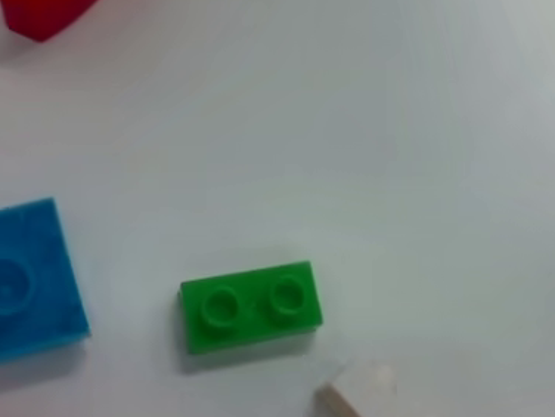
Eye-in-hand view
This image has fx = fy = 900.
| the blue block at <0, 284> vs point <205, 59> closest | the blue block at <0, 284> |
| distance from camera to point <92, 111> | 220 mm |
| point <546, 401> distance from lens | 217 mm |
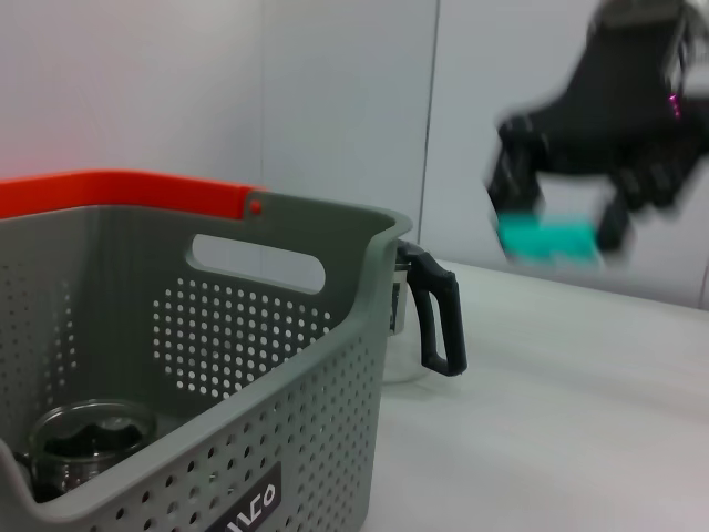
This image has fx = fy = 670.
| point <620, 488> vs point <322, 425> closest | point <322, 425> |
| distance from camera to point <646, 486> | 478 mm |
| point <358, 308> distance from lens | 326 mm |
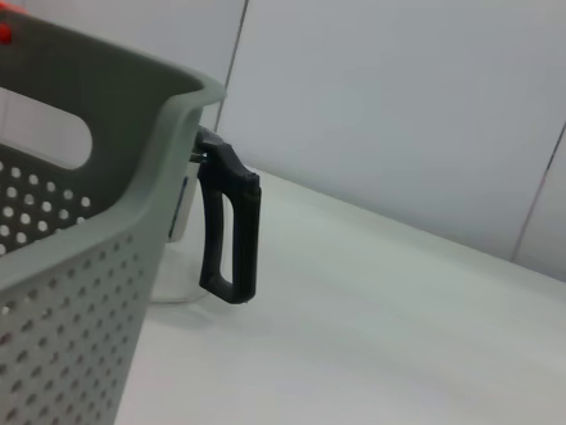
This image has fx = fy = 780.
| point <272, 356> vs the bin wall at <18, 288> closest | the bin wall at <18, 288> |
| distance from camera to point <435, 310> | 681 mm |
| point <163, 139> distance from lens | 265 mm |
